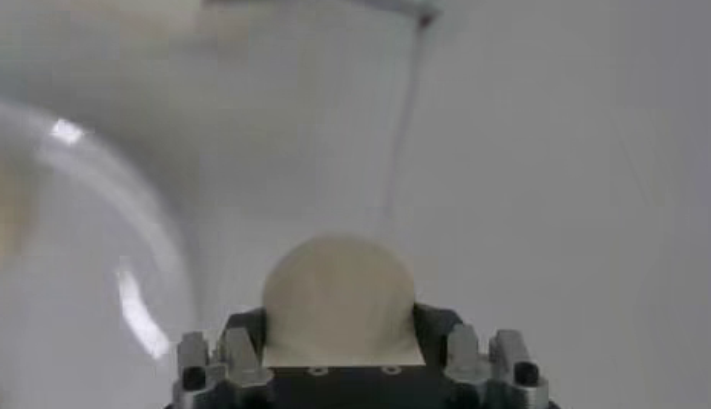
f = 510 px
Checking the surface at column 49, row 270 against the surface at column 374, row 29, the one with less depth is the surface at column 49, row 270.
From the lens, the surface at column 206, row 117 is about 44.0 centimetres away.
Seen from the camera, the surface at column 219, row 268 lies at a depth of 45.0 centimetres.
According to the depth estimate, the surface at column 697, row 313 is 83.6 centimetres from the camera.
